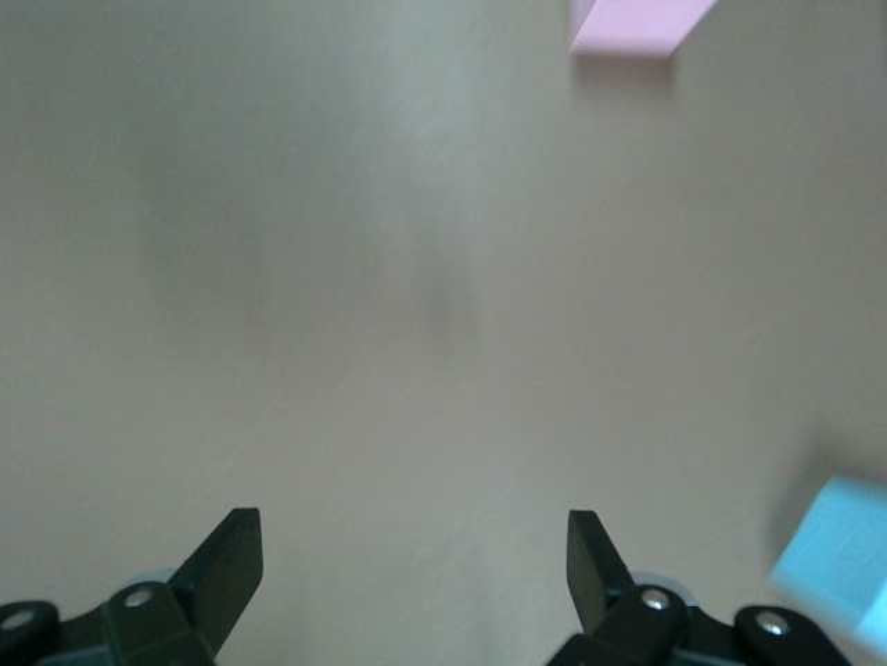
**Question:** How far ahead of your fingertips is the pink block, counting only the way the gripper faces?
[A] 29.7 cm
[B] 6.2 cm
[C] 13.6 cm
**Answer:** C

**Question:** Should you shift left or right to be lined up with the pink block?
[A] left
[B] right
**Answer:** B

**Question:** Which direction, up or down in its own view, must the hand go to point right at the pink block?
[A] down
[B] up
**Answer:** B

